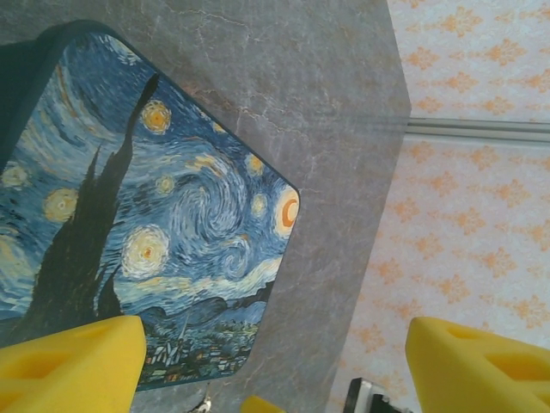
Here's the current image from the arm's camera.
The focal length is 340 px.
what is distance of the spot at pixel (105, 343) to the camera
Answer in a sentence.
The depth is 7.4 centimetres.
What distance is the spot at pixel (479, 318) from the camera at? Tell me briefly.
Roughly 61.7 centimetres.
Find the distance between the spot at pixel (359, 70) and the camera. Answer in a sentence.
It's roughly 47.1 centimetres from the lens.
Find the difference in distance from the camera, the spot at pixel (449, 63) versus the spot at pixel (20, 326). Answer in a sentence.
Depth difference is 48.6 centimetres.
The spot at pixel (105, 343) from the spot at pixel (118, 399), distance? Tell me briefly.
Just about 1.7 centimetres.
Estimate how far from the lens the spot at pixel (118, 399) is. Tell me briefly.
8.0 centimetres or so.
